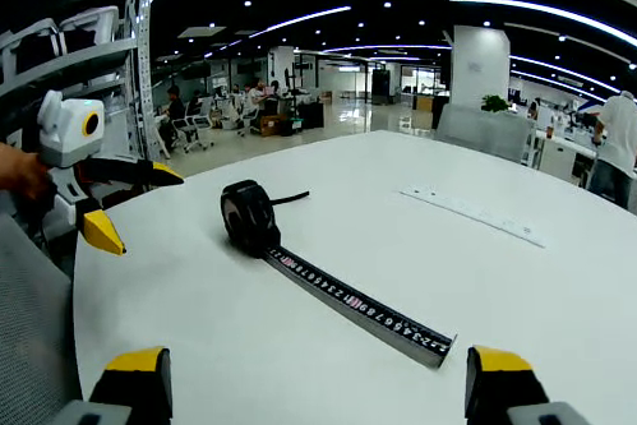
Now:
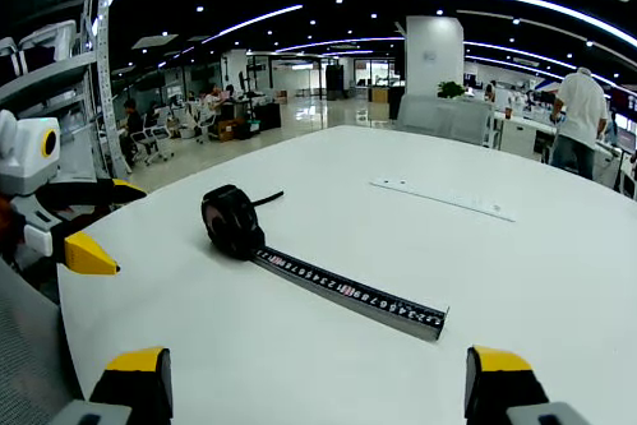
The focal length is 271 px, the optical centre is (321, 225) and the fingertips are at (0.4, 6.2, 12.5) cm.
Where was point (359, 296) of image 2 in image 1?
[365, 310]
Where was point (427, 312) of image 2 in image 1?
[432, 336]
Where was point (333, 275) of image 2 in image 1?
[342, 284]
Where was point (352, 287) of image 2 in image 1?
[360, 300]
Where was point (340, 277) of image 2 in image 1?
[348, 287]
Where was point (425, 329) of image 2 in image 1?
[428, 355]
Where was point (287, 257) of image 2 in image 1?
[299, 259]
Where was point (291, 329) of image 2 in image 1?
[290, 335]
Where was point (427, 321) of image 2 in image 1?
[432, 346]
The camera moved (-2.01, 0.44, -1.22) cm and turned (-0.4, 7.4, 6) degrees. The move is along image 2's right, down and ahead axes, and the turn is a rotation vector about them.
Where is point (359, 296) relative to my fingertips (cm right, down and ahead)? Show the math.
Same point in image 1: (365, 310)
Lens distortion: small
Without the rotation = (365, 310) rotated by (0.4, -7.4, -6) degrees = (338, 304)
Parallax in x = 338 - 359 = -21 px
Pixels from centre = 338 - 321 = 17 px
Depth = (focal length * move right - pixels from centre * move ahead) / parallax = (271 * (-2.01) - 17 * (-1.22)) / (-21) = (-544.71 - (-20.74)) / (-21) = -523.97 / (-21) = 25.0 cm
Right of the camera: about 3.6 cm
Down from the camera: about 6.8 cm
Offset = (right, down, depth) - fingertips = (3.6, 6.8, 25.0) - (0.4, 6.2, 12.5) = (3.2, 0.6, 12.5) cm
If I closed now, would that point be between the fingertips? no
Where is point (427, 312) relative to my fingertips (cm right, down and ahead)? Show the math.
Same point in image 1: (432, 336)
Lens distortion: too large to triangulate
Depth: about 22.9 cm
Right of the camera: about 9.8 cm
Down from the camera: about 8.1 cm
Offset = (right, down, depth) - fingertips = (9.8, 8.1, 22.9) - (0.4, 6.2, 12.5) = (9.4, 1.9, 10.4) cm
If I closed now, would that point be between the fingertips? no
